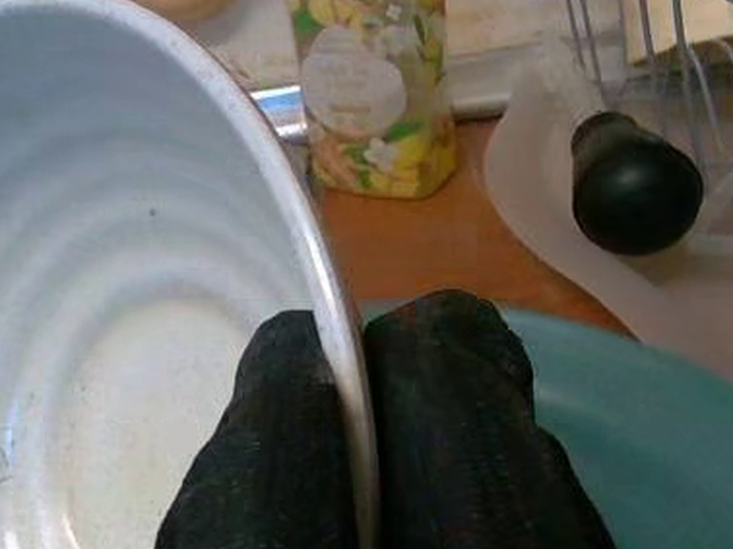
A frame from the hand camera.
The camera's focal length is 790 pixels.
Question: depth from camera for pixel (443,445)
Answer: I'd say 2.6 inches.

Question: depth from camera for pixel (425,311)
Answer: I'd say 3.3 inches.

Question: depth from camera for pixel (31,96)
Answer: I'd say 5.6 inches.

Question: depth from camera for pixel (142,369)
Answer: I'd say 6.4 inches.

Question: depth from camera for pixel (662,402)
Answer: I'd say 8.5 inches.

Question: depth from camera for pixel (68,334)
Answer: I'd say 6.8 inches.

Question: Pixel (642,363) is how far from pixel (142,369)?
Answer: Around 5.5 inches, point to point.

